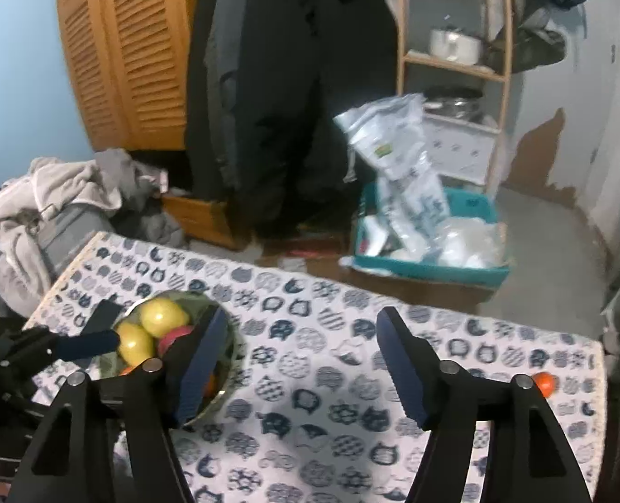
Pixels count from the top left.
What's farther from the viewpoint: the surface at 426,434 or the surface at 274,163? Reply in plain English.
Seen from the camera, of the surface at 426,434 and the surface at 274,163 the further one is the surface at 274,163.
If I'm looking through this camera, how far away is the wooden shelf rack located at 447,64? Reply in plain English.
The distance from the camera to the wooden shelf rack located at 447,64 is 20.3 in.
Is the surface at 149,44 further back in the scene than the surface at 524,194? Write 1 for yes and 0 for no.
0
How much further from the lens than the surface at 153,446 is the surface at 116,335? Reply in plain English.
The distance from the camera to the surface at 116,335 minus the distance to the surface at 153,446 comes out to 4.9 in.
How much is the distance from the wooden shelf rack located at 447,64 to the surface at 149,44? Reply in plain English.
Taking depth into account, the wooden shelf rack located at 447,64 and the surface at 149,44 are 32.0 in apart.
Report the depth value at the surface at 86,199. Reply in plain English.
The surface at 86,199 has a depth from the camera of 20.5 in.
